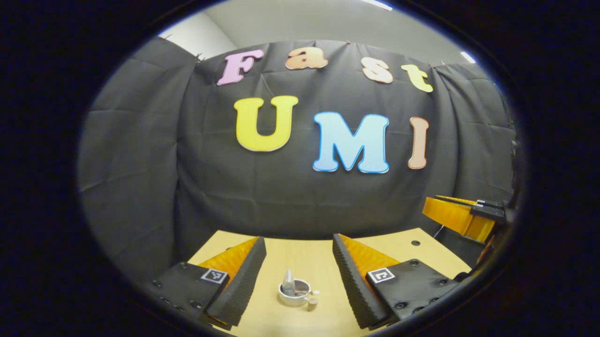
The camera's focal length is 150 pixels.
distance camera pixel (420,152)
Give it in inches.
22.9 in
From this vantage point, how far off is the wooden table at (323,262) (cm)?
50.4 cm
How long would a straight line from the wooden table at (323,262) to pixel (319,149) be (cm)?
56.6 cm
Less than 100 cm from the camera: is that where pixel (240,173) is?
yes
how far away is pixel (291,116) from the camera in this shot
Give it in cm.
61.9 cm
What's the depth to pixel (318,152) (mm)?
664 mm
